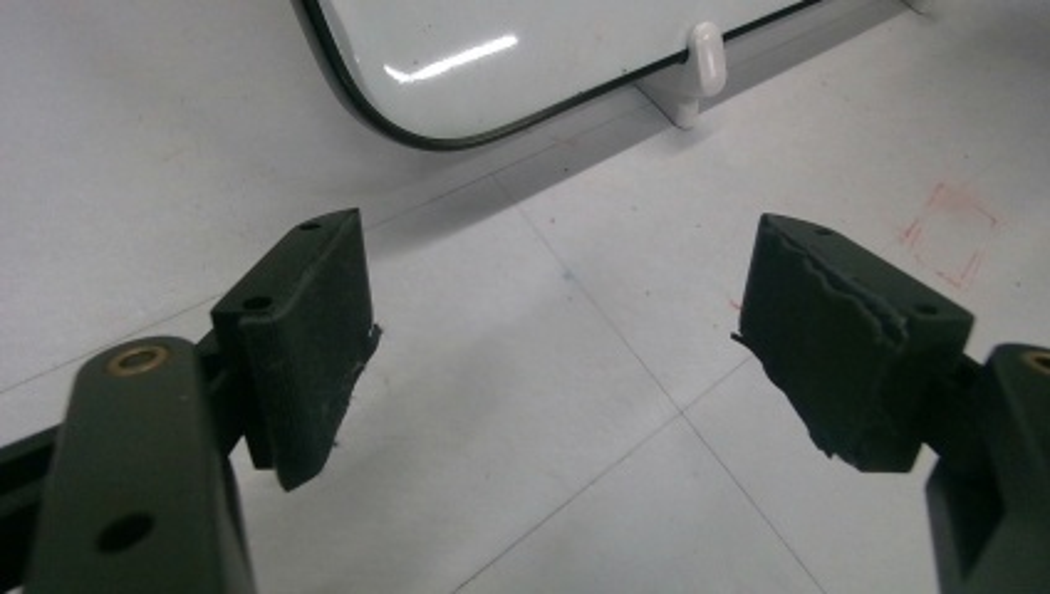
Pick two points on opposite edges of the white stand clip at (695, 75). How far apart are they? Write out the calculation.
True size ≈ 2.8 cm
Edges: (662, 109), (721, 49)
Apparent size = √((721 - 662)² + (109 - 49)²) = 84 px
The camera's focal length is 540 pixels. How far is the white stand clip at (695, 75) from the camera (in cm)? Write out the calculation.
Distance = focal length × true size / apparent size = 540 × 2.8 / 84 = 18.0 cm
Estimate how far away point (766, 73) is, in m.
0.221
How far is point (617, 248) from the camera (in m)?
0.168
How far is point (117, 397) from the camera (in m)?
0.064
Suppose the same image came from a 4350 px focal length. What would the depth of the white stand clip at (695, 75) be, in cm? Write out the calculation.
Distance = focal length × true size / apparent size = 4350 × 2.8 / 84 = 145.0 cm
